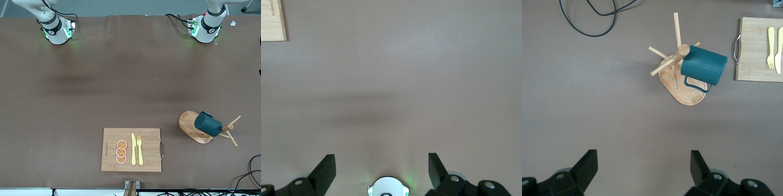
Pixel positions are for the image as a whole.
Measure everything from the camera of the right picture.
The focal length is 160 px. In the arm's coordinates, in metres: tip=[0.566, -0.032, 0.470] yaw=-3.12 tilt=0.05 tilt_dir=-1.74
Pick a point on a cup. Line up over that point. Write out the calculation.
Cup: at (704, 65)
Where the gripper would land: (650, 110)
Gap right in the image ≈ 0.135 m
Gap up in the image ≈ 0.133 m
Image right, in the arm's axes = (cos(yaw), sin(yaw)) = (cos(-3.12), sin(-3.12)) = (-1.000, -0.022)
Image up, in the arm's axes = (-sin(yaw), cos(yaw)) = (0.022, -1.000)
Move = gap right × image right + gap up × image up = 0.135 × (-1.000, -0.022) + 0.133 × (0.022, -1.000) = (-0.132, -0.136) m
New position = tip + move = (0.566, -0.032) + (-0.132, -0.136) = (0.434, -0.168) m
Distance to move = √((-0.132)² + (-0.136)²) = 0.190 m
Lined up before the move (within 0.02 m)? 0.190 ≥ 0.02, so no
